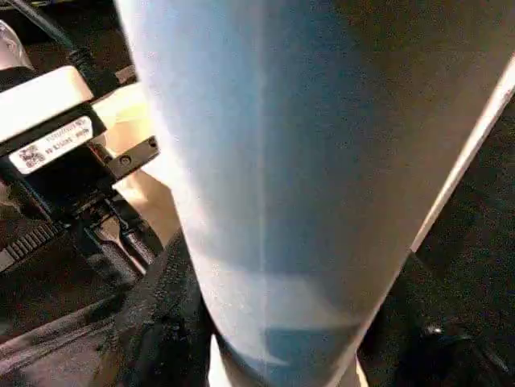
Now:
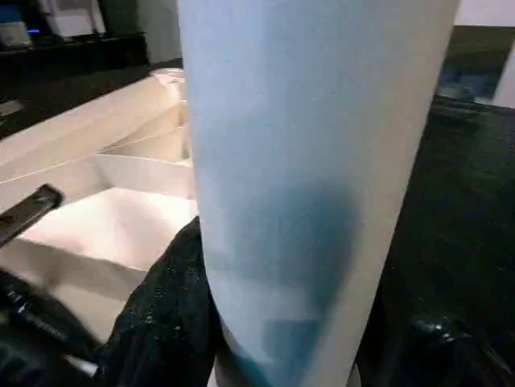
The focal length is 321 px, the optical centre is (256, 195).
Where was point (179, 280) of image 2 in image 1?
on the gripper
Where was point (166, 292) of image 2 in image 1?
on the gripper
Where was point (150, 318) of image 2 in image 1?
on the gripper
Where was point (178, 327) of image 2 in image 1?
on the gripper
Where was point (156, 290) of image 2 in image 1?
on the gripper
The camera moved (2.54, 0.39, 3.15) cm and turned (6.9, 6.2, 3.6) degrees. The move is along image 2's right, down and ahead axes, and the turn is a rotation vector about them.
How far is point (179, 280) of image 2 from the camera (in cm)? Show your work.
Match in image 1: it moves with the camera, so can't triangulate
Estimated depth ≈ 6.9 cm
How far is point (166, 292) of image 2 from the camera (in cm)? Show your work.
Match in image 1: it moves with the camera, so can't triangulate
Estimated depth ≈ 6.6 cm
